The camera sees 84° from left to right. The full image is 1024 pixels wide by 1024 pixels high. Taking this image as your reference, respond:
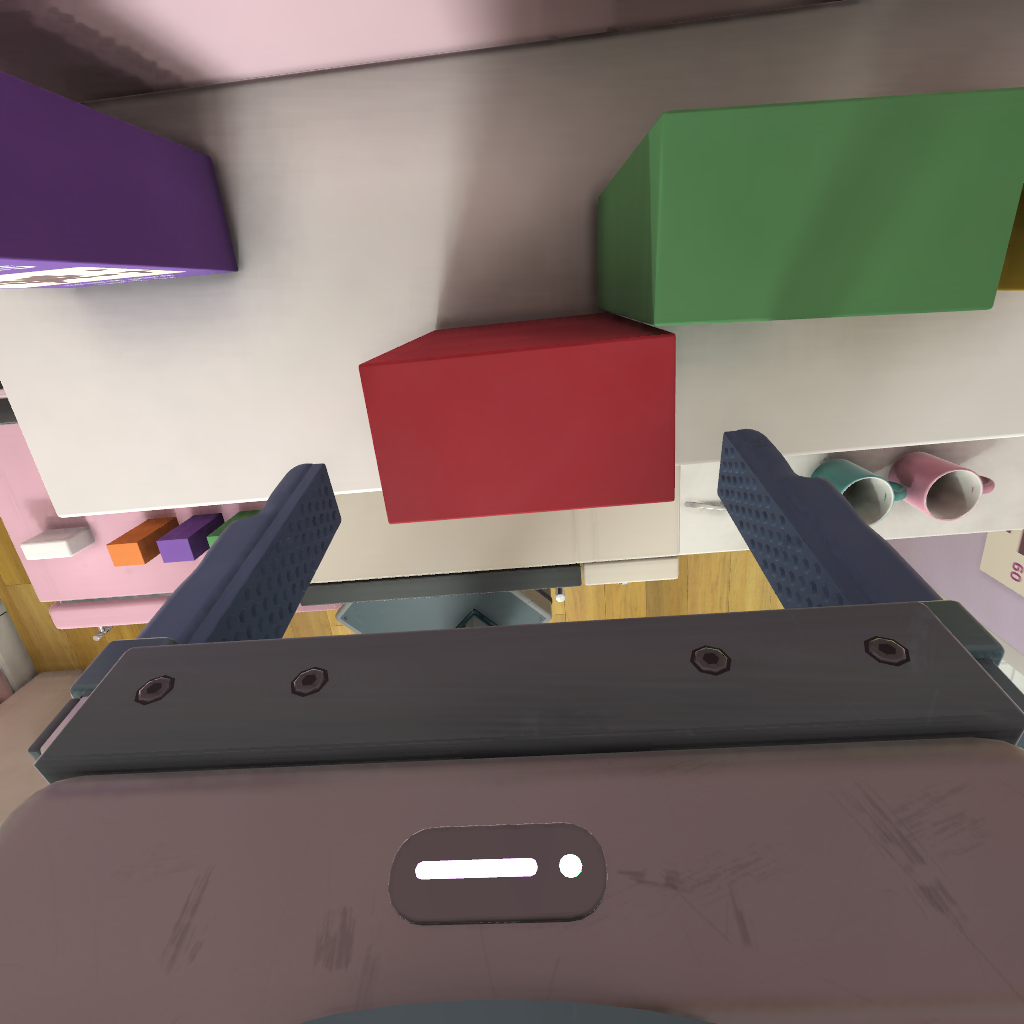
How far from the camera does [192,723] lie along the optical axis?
6.9 cm

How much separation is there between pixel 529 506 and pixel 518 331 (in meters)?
0.082

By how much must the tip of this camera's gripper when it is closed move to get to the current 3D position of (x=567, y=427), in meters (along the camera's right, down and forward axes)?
(0.013, -0.015, 0.003)

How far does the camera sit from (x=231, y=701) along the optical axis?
0.071 meters

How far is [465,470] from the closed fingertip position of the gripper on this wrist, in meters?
0.020

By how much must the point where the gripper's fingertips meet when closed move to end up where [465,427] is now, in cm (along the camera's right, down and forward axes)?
(-1.7, -1.5, 0.4)

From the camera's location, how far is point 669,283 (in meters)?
0.151

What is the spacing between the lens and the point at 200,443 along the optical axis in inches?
12.51

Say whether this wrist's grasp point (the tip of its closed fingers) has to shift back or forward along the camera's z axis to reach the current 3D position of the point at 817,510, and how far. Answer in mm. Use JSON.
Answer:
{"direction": "back", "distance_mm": 47}

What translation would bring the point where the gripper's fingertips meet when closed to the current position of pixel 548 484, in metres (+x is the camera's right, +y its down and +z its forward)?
(0.008, 0.001, 0.010)

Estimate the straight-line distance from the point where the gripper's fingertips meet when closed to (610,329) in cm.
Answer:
6.3

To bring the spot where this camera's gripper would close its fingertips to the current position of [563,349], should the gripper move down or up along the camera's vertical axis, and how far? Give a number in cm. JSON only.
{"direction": "up", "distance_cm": 3.6}

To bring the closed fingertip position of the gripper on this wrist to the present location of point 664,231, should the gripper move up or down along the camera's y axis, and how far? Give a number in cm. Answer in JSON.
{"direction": "up", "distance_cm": 6.3}

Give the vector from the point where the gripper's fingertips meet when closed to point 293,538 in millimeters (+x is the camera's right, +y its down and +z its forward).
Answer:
(-56, 16, -25)

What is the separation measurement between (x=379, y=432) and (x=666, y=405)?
84 mm

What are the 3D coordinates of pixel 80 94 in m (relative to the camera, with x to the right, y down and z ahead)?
(-0.193, -0.186, 0.253)

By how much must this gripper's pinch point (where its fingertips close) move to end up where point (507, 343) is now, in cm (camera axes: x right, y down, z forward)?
(-0.4, -4.3, 1.3)

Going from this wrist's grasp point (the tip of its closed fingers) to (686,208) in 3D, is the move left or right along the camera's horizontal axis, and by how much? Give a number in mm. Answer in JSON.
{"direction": "right", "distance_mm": 41}

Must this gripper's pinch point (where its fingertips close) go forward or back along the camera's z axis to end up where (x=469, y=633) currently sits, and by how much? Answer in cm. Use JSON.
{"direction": "back", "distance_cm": 8.6}

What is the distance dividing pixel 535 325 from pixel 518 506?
0.105 meters
